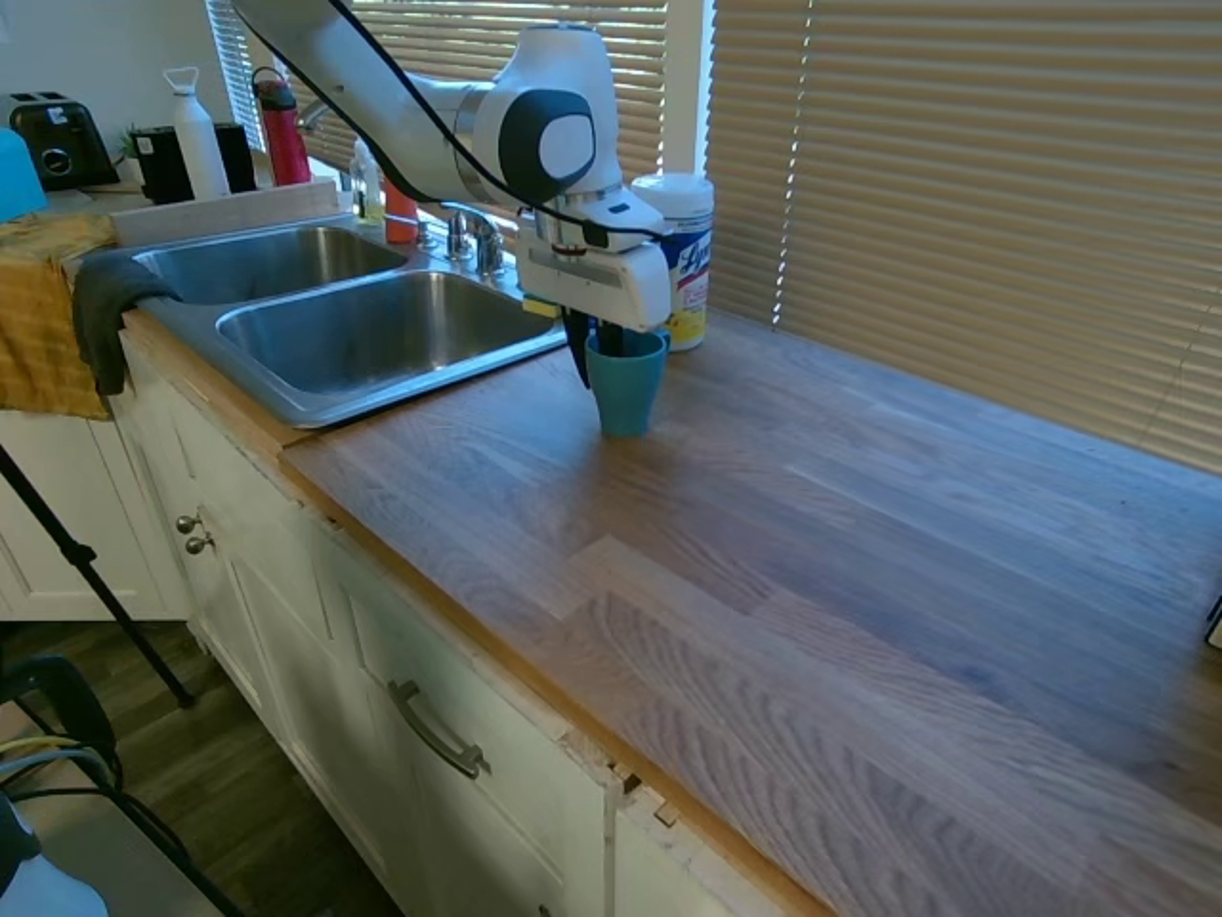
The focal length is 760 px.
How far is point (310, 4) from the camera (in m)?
0.424
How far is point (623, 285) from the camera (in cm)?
69.7
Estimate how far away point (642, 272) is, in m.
0.668
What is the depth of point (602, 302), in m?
0.727
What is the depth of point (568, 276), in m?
0.751
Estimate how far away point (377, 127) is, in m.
0.599
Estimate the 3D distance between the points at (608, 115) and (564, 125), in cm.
7.8
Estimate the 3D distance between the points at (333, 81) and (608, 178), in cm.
23.5
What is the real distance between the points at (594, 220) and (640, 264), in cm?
5.5
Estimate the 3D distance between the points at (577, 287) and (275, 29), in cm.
34.6
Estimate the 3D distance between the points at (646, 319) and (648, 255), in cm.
5.7
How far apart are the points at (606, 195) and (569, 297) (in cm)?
12.0
